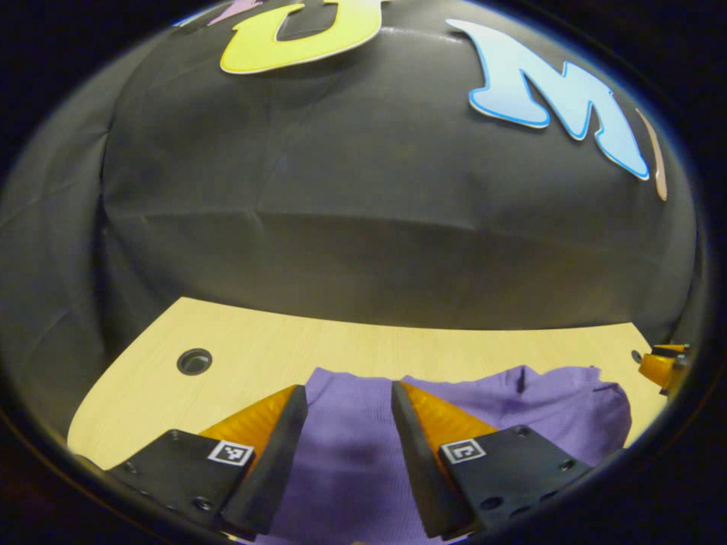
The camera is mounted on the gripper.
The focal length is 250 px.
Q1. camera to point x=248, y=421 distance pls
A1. It's about 8.8 cm away.

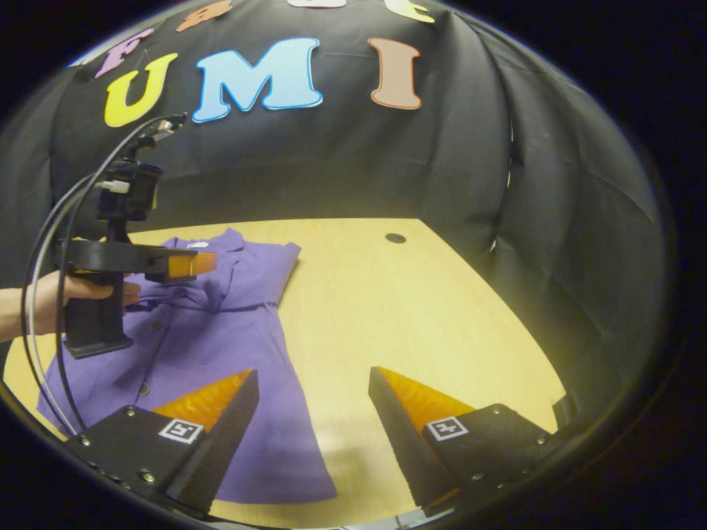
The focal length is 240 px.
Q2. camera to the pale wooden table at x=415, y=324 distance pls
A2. It's about 32.5 cm away.

